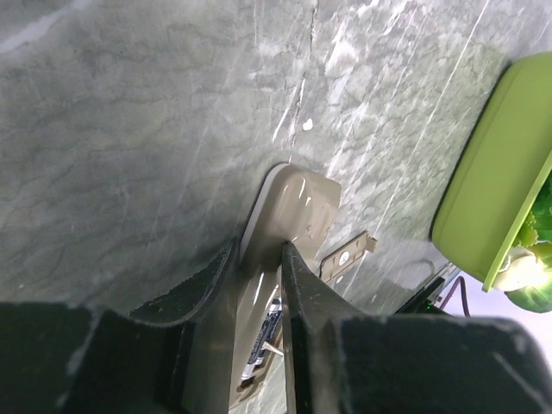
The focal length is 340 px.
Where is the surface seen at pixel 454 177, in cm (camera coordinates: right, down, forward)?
(19.7, -3.5, 36.7)

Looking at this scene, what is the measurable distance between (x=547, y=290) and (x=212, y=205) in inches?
18.42

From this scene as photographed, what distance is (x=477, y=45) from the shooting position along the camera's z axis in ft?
0.886

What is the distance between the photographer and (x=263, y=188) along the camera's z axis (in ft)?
0.488

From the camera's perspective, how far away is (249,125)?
0.131m

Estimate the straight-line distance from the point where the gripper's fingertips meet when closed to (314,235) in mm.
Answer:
33

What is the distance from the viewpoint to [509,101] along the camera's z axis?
1.094 feet

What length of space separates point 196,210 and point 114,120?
0.149 feet

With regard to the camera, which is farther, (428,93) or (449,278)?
(449,278)

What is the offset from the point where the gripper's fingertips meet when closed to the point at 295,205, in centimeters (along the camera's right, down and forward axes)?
(1.5, -1.9, 0.1)

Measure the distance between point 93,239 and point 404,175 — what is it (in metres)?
0.232

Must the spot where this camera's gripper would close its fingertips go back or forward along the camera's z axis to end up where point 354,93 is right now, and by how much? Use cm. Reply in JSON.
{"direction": "forward", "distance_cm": 2.4}

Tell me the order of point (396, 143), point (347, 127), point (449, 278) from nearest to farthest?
1. point (347, 127)
2. point (396, 143)
3. point (449, 278)

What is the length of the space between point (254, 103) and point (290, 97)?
0.065 feet

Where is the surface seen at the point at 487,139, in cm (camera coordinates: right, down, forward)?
(21.8, -7.2, 34.3)

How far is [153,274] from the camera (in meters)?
0.127

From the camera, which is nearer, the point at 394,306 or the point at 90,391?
the point at 90,391

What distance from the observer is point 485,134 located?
1.133 feet

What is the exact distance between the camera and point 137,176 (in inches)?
4.18

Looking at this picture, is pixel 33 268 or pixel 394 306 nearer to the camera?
pixel 33 268

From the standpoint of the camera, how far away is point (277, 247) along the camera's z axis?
0.496ft

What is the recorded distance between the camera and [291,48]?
13.1cm

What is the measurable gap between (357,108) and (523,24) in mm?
294

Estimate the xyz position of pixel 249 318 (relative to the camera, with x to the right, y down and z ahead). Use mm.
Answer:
(-11, 50, 154)

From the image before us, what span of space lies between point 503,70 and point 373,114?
257 mm

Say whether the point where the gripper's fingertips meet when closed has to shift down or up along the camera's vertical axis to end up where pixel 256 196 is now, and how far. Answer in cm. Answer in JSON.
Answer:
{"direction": "up", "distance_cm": 2.3}

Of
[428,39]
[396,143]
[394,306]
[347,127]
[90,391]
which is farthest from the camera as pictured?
[394,306]
